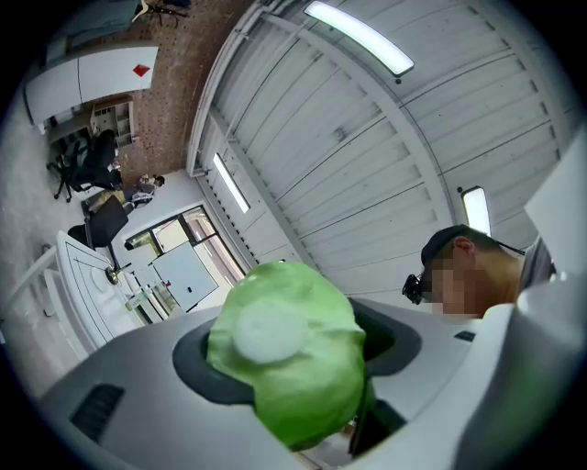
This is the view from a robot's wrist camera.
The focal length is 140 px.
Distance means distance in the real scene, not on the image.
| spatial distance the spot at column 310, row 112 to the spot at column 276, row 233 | 1.95 meters. |
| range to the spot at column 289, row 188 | 1.93 meters. |
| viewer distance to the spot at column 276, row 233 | 2.56 meters. |
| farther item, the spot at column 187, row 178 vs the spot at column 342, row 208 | The spot at column 187, row 178. |
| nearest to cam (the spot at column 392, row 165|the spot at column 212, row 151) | The spot at column 392, row 165. |
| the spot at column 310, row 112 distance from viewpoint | 1.27 meters. |
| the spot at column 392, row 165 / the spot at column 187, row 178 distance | 4.36 meters. |
